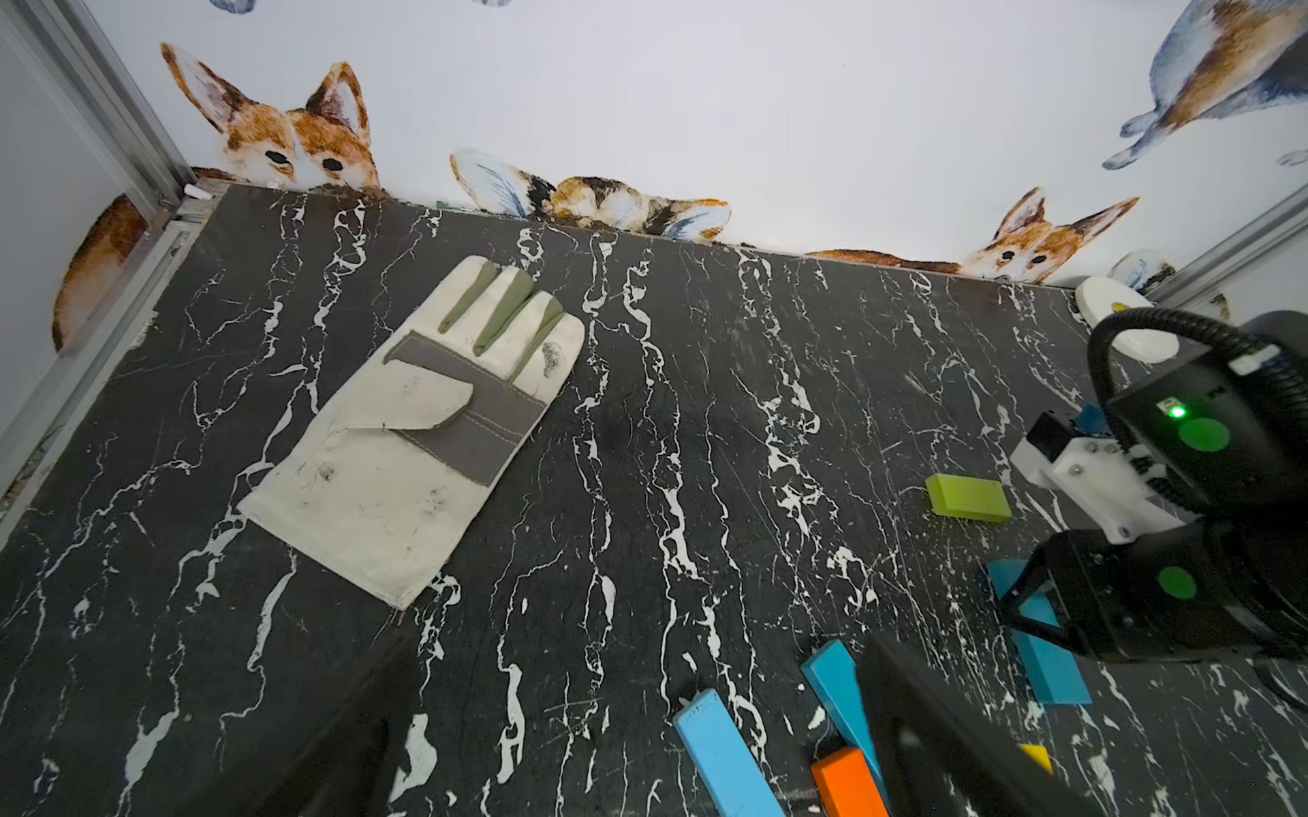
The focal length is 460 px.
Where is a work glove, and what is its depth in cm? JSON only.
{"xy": [379, 489], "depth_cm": 30.1}
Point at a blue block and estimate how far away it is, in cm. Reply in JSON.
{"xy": [706, 727], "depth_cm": 26.0}
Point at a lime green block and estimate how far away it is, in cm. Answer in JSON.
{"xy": [969, 498], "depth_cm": 37.6}
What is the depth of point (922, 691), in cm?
7.5
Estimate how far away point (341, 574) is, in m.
0.274
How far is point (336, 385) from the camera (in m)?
0.336
